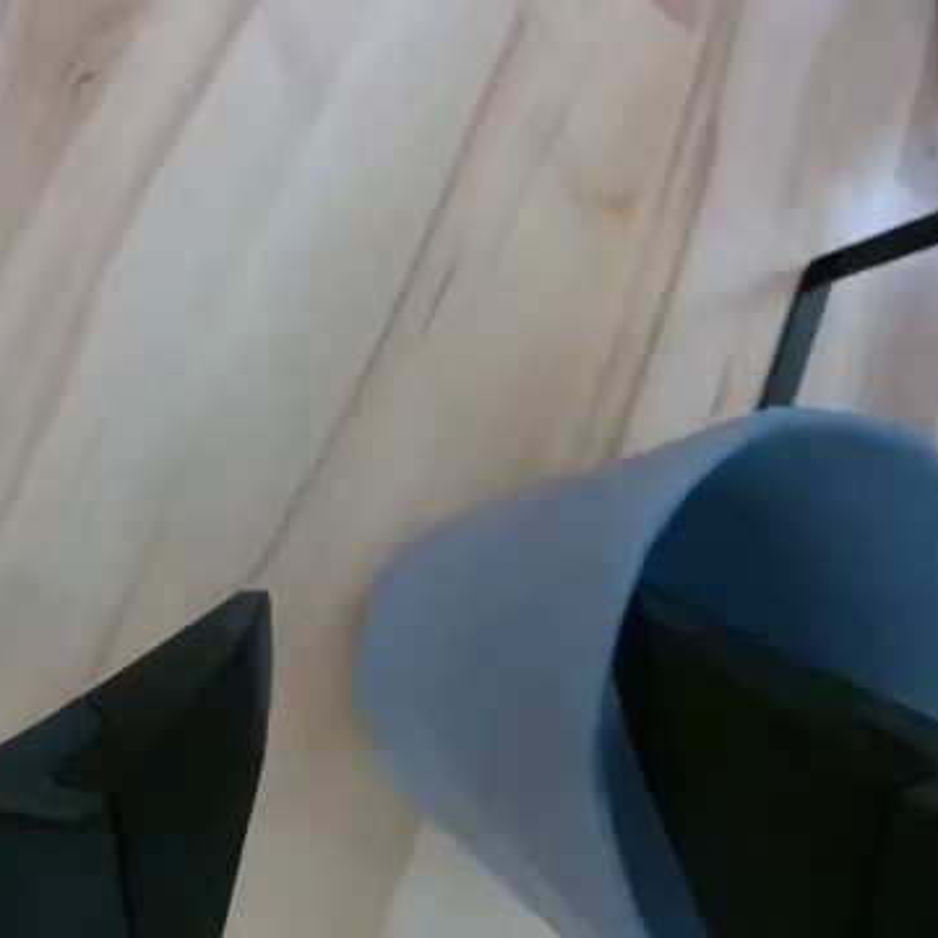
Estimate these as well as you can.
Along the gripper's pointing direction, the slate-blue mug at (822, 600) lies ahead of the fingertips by 32 mm.
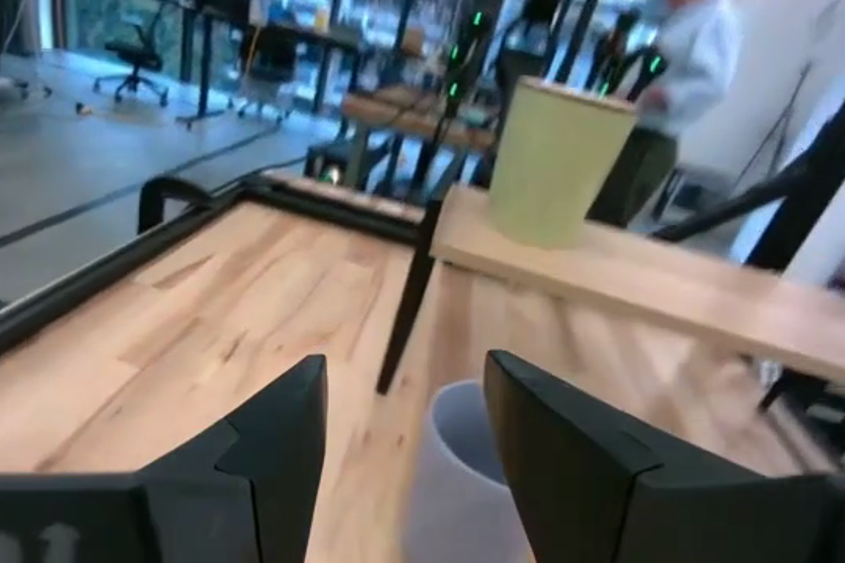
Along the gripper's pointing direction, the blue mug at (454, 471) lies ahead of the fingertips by 112 mm.
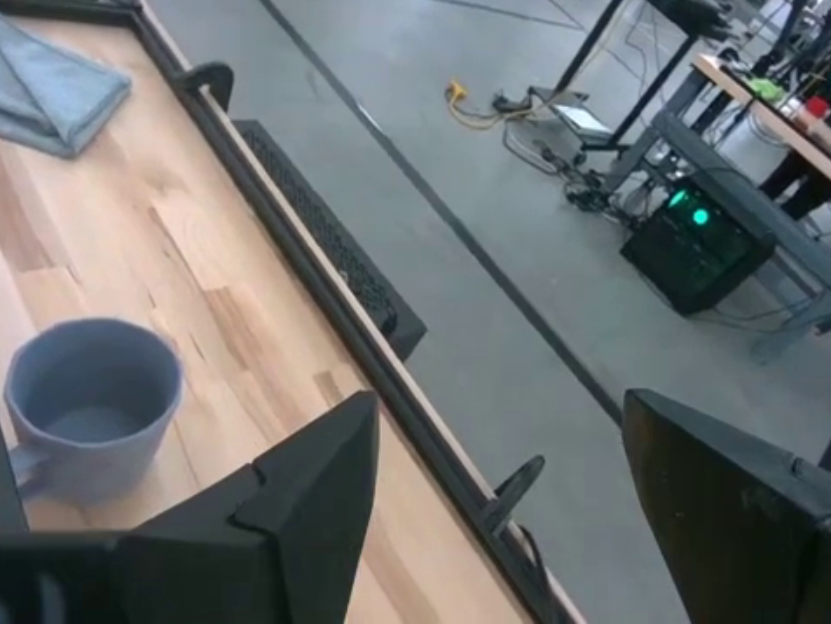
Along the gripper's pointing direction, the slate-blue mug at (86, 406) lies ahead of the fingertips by 238 mm.
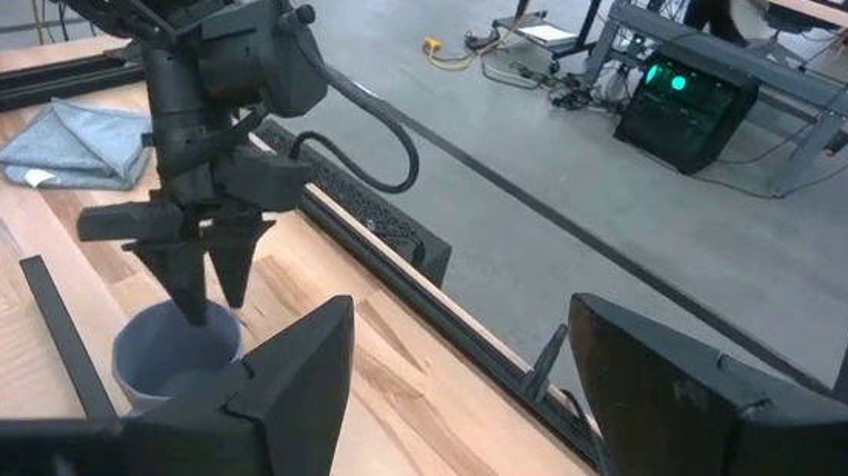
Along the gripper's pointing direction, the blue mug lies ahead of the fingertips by 245 mm.
